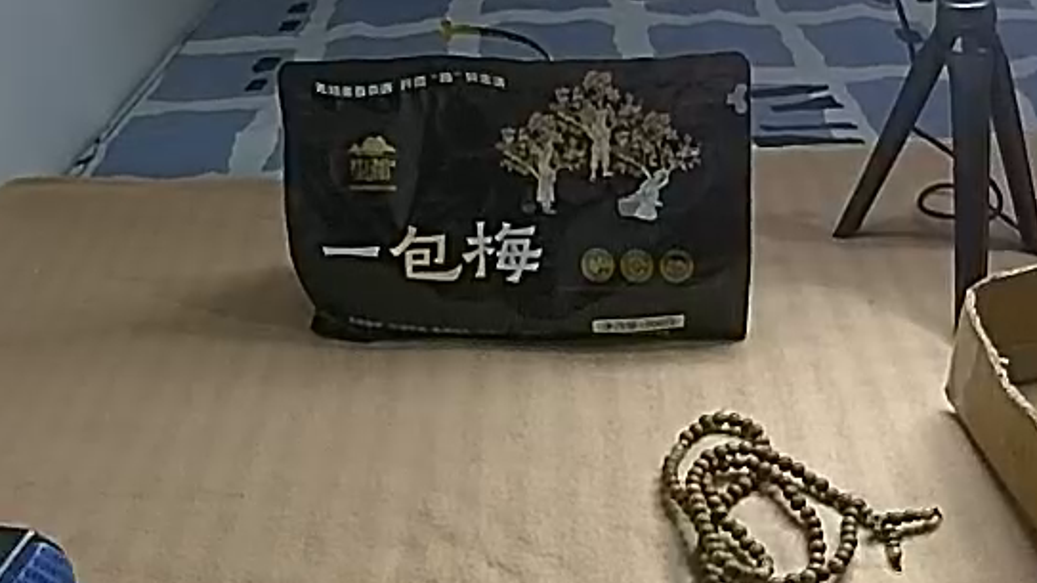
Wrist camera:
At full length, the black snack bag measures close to 23 cm.
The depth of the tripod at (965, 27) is 57 cm.
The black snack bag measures 14 cm across.
